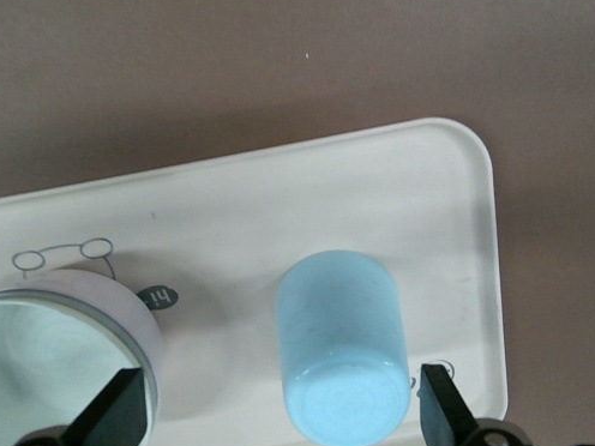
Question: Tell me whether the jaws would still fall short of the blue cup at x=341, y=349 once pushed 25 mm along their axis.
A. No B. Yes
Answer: B

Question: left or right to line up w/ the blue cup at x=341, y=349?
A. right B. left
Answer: A

